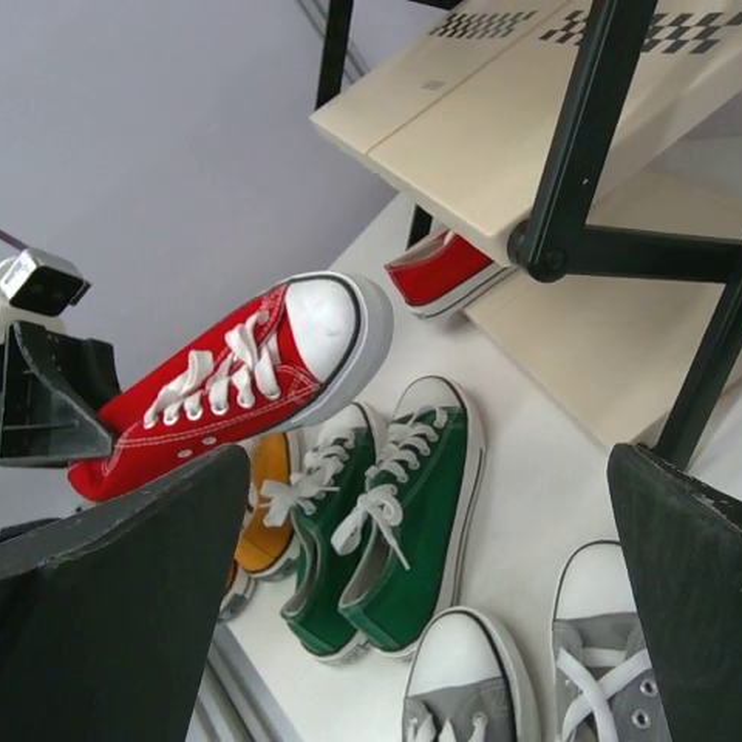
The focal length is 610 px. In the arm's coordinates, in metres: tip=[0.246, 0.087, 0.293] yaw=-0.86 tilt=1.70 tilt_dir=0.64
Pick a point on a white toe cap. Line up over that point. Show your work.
White toe cap: pixel (458, 656)
Going straight down, the gripper lands: below the image
Gap right in the image ≈ -0.111 m
Gap up in the image ≈ 0.067 m
Image right, in the arm's axes = (cos(yaw), sin(yaw)) = (cos(-0.86), sin(-0.86)) = (0.652, -0.758)
Image up, in the arm's axes = (-sin(yaw), cos(yaw)) = (0.758, 0.652)
Move = gap right × image right + gap up × image up = -0.111 × (0.652, -0.758) + 0.067 × (0.758, 0.652) = (-0.022, 0.128) m
Goal = tip + move = (0.246, 0.087) + (-0.022, 0.128) = (0.224, 0.215) m
Length of the move = √((-0.022)² + 0.128²) = 0.130 m
Already lined up (within 0.02 m)? 0.130 ≥ 0.02, so no
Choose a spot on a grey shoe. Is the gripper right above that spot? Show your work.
Grey shoe: pixel (467, 694)
Going straight down, the gripper lands: below the image
Gap right in the image ≈ -0.105 m
Gap up in the image ≈ 0.042 m
Image right, in the arm's axes = (cos(yaw), sin(yaw)) = (cos(-0.86), sin(-0.86)) = (0.652, -0.758)
Image up, in the arm's axes = (-sin(yaw), cos(yaw)) = (0.758, 0.652)
Move = gap right × image right + gap up × image up = -0.105 × (0.652, -0.758) + 0.042 × (0.758, 0.652) = (-0.037, 0.107) m
Goal = tip + move = (0.246, 0.087) + (-0.037, 0.107) = (0.209, 0.194) m
Length of the move = √((-0.037)² + 0.107²) = 0.113 m
Lined up (within 0.02 m)? 0.113 ≥ 0.02, so no
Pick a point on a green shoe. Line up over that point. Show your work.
Green shoe: pixel (422, 486)
Going straight down, the gripper lands: below the image
Gap right in the image ≈ -0.134 m
Gap up in the image ≈ 0.201 m
Image right, in the arm's axes = (cos(yaw), sin(yaw)) = (cos(-0.86), sin(-0.86)) = (0.652, -0.758)
Image up, in the arm's axes = (-sin(yaw), cos(yaw)) = (0.758, 0.652)
Move = gap right × image right + gap up × image up = -0.134 × (0.652, -0.758) + 0.201 × (0.758, 0.652) = (0.065, 0.233) m
Goal = tip + move = (0.246, 0.087) + (0.065, 0.233) = (0.311, 0.320) m
Length of the move = √(0.065² + 0.233²) = 0.242 m
Already lined up (within 0.02 m)? 0.242 ≥ 0.02, so no
